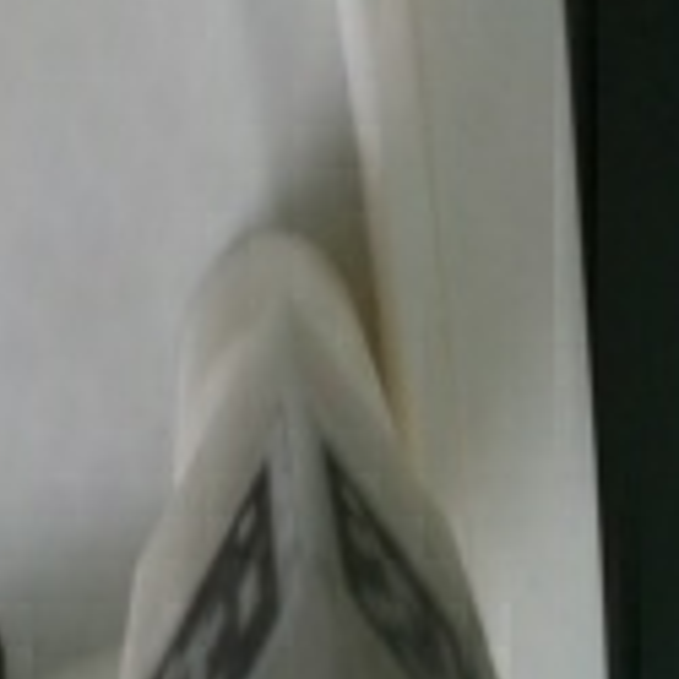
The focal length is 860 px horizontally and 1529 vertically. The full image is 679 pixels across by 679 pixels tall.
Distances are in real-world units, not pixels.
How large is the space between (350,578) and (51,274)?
78mm

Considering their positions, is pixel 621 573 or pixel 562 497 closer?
pixel 562 497

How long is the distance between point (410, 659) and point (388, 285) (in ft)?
0.18

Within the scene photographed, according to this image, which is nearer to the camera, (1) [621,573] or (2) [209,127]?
(2) [209,127]

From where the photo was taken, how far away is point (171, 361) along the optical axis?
0.473 feet

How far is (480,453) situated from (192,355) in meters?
0.05

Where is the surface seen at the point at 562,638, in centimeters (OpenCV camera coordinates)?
(3.5, 2.6, 13.8)

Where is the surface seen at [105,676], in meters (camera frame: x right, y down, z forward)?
(-0.041, 0.033, 0.150)

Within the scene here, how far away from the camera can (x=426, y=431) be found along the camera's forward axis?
127 mm

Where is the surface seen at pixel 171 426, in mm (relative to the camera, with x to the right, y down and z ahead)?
(-29, 8, 146)

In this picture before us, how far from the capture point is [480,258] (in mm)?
124

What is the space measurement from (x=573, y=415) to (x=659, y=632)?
0.06 metres

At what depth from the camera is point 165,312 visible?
0.468 feet

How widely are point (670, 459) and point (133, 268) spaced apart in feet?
0.34

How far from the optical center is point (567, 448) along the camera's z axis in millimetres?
132

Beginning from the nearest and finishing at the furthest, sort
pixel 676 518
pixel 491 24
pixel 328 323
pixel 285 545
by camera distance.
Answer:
1. pixel 285 545
2. pixel 491 24
3. pixel 328 323
4. pixel 676 518

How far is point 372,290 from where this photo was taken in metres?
0.15

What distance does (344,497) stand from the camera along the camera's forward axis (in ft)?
0.29

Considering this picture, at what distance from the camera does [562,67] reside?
120 mm

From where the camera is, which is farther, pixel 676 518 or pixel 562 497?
pixel 676 518

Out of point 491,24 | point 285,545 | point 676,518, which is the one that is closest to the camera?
point 285,545

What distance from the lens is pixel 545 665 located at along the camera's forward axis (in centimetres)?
13.8

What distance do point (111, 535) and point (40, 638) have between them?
1.6cm
